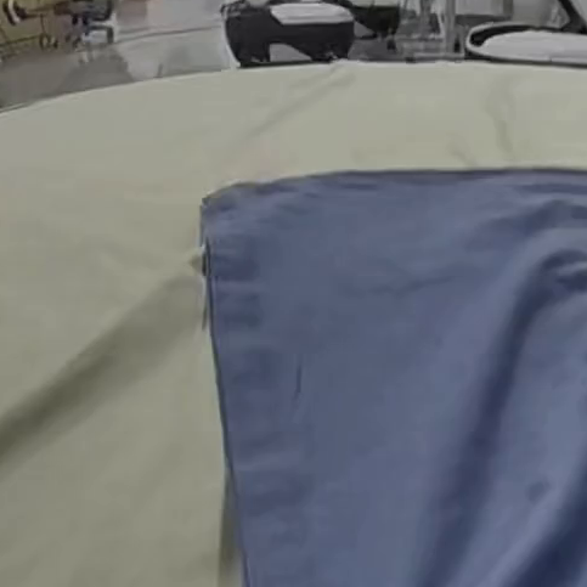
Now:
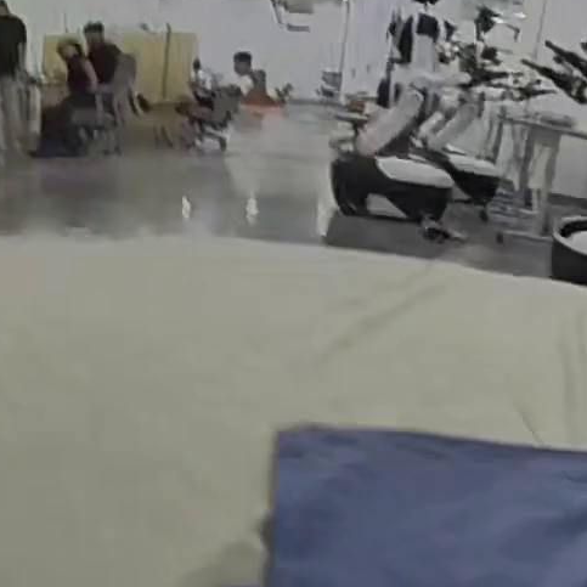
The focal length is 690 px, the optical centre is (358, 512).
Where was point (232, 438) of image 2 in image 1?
[158, 212]
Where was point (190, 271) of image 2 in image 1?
[92, 112]
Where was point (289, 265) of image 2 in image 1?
[194, 85]
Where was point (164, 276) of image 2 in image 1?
[67, 122]
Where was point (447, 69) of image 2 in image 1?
out of view
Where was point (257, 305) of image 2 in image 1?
[165, 120]
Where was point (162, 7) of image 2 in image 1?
out of view
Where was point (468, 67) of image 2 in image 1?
out of view
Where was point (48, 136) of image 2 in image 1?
out of view
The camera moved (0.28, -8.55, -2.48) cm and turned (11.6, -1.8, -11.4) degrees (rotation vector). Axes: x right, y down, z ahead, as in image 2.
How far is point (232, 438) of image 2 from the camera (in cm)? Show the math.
In image 1: (158, 212)
Lens distortion: too large to triangulate
Estimated depth ≈ 51.7 cm
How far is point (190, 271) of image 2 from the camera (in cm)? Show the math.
In image 1: (92, 112)
Lens distortion: too large to triangulate
Estimated depth ≈ 91.0 cm
